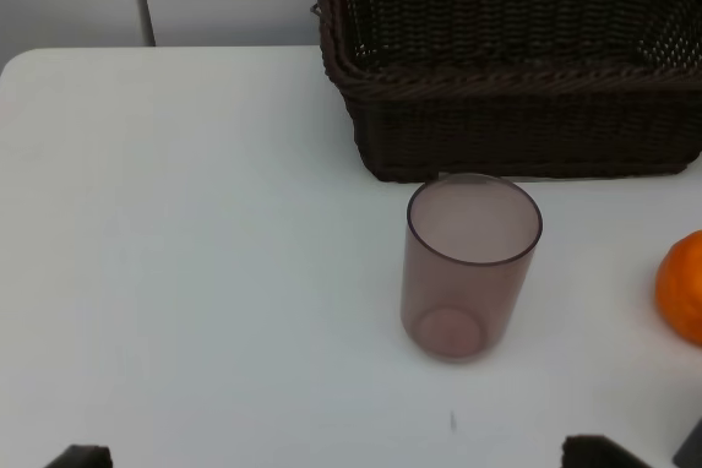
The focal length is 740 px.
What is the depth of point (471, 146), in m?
0.504
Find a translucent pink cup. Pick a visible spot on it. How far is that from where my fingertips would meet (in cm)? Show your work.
Where the fingertips would meet: pixel (337, 463), depth ≈ 12.4 cm
Translucent pink cup: pixel (469, 266), depth ≈ 36.3 cm
Ahead = object depth − fingertip depth = 36.3 − 12.4 = 23.9 cm
Right of the fingertips ≈ 7.1 cm
Down from the fingertips ≈ -3.8 cm
Straight-line distance = √(ahead² + right² + down²) = √(23.9² + 7.1² + (-3.8)²) = 25.2 cm
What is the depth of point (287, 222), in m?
0.513
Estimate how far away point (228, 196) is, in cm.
52.9
